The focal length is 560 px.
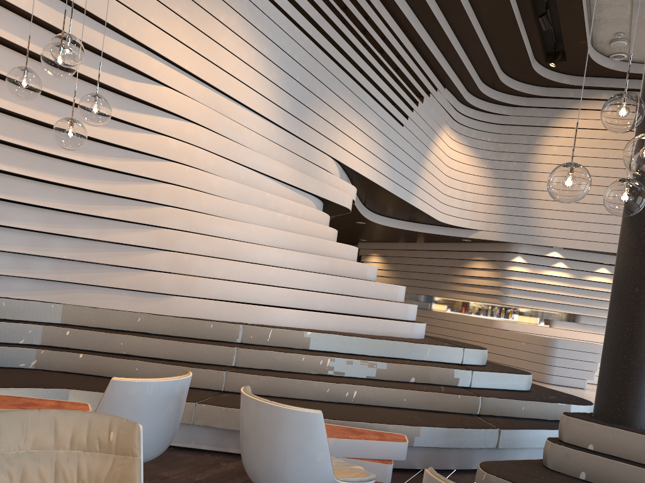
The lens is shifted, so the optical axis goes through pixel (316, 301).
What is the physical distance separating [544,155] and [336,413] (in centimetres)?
890

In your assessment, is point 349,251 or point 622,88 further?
point 622,88

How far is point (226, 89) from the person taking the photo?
4868mm

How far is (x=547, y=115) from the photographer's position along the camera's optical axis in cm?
1096

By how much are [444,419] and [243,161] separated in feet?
9.59

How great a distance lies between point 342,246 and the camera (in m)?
5.86

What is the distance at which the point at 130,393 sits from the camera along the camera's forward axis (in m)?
2.65

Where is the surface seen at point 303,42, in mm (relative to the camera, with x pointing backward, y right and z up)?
(-5832, -134, 2724)

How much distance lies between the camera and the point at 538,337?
11.2 m

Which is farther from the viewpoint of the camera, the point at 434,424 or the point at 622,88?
the point at 622,88

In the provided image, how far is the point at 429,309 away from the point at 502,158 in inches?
169

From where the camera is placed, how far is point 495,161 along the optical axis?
1124cm

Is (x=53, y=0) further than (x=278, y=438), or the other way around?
(x=53, y=0)

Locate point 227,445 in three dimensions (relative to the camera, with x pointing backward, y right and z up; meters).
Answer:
(-4.07, -0.65, -1.06)

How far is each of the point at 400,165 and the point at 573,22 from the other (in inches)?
139

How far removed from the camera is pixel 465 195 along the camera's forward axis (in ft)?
36.7

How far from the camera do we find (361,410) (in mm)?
4420

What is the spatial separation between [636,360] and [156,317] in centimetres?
348

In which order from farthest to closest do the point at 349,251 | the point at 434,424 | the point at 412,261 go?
the point at 412,261 → the point at 349,251 → the point at 434,424

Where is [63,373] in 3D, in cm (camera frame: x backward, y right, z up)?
(-434, -197, -56)

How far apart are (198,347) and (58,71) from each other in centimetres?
236

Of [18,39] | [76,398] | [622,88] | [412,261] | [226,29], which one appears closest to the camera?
[18,39]

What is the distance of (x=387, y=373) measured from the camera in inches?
194
